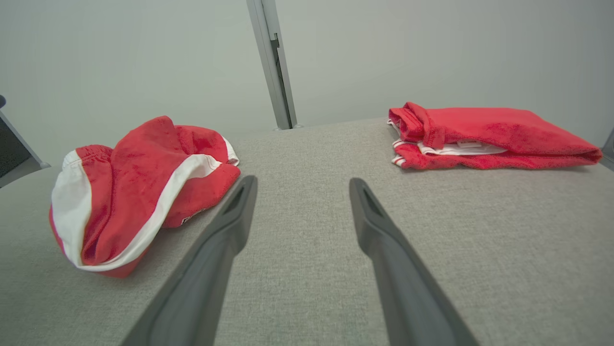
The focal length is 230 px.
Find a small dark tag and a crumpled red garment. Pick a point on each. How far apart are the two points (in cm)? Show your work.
Small dark tag: at (188, 220), depth ≈ 25.6 cm
Crumpled red garment: at (144, 188), depth ≈ 22.1 cm
Difference in the image plane ≈ 4.6 cm
Depth difference = 25.6 − 22.1 = 3.5 cm
Straight-line distance = √(difference in the image plane² + depth difference²) = √(4.6² + 3.5²) = 5.8 cm
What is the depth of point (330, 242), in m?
0.207
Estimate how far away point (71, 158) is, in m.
0.203
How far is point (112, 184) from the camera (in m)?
0.211
